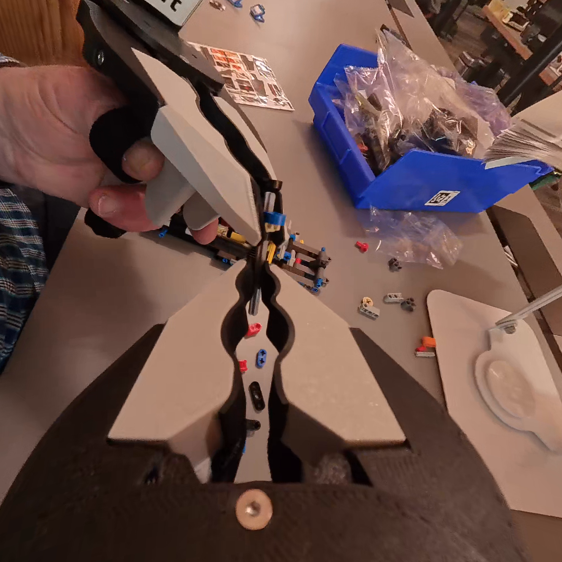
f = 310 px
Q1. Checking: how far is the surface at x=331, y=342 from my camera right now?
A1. approx. 4 in

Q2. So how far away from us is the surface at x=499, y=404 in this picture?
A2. approx. 13 in

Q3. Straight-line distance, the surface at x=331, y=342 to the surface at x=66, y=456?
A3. approx. 3 in

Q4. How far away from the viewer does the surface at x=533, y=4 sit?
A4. approx. 173 in

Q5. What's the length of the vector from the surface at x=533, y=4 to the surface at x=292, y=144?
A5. approx. 237 in

